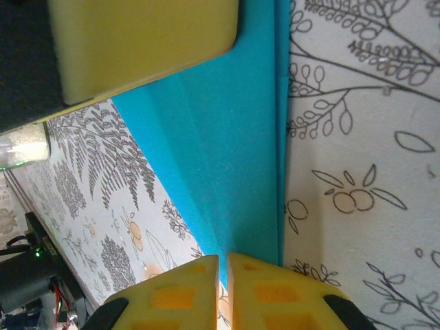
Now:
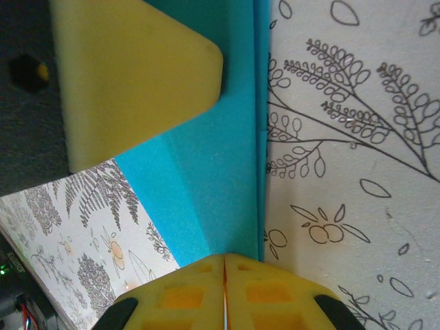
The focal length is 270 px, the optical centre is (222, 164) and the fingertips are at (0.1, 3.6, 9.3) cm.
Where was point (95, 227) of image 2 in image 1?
[115, 208]
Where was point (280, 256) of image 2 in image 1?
[300, 231]
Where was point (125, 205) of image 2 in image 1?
[142, 183]
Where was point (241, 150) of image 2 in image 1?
[259, 109]
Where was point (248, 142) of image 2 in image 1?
[267, 98]
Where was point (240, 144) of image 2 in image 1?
[259, 102]
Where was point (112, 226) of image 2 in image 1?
[131, 206]
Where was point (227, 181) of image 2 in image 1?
[242, 147]
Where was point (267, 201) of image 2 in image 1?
[287, 167]
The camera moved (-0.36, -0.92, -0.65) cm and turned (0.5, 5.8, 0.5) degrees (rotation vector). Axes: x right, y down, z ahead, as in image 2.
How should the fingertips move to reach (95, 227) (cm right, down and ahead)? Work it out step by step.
Match in image 1: (115, 208)
Lens distortion: small, but the shift is too small to rely on once the turn is undone
Depth: about 15.9 cm
Right of the camera = (x - centre x) * depth / focal length = (95 - 222) * 15.9 / 270 = -7.5 cm
Down from the camera = (y - centre y) * depth / focal length = (227 - 164) * 15.9 / 270 = 3.7 cm
Offset = (right, down, depth) - fingertips = (-7.5, 3.7, 15.9) - (0.1, 3.6, 9.3) = (-7.6, 0.1, 6.6) cm
Is that point where the fingertips would close? no
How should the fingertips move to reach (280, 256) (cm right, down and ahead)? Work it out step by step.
Match in image 1: (300, 231)
Lens distortion: small
With the camera's turn undone = (300, 231) rotated by (-0.5, -5.8, -0.5) degrees = (272, 231)
Parallax in y = 231 - 256 = -25 px
Pixels from centre = 231 - 164 = 67 px
Depth = (focal length * move down - pixels from centre * move ahead) / parallax = (270 * (-0.92) - 67 * (-0.65)) / (-25) = (-248.4 - (-43.55)) / (-25) = -204.85 / (-25) = 8.2 cm
Right of the camera = (x - centre x) * depth / focal length = (280 - 222) * 8.2 / 270 = 1.8 cm
Down from the camera = (y - centre y) * depth / focal length = (256 - 164) * 8.2 / 270 = 2.8 cm
Offset = (right, down, depth) - fingertips = (1.8, 2.8, 8.2) - (0.1, 3.6, 9.3) = (1.7, -0.8, -1.1) cm
Is that point where the fingertips would close? maybe
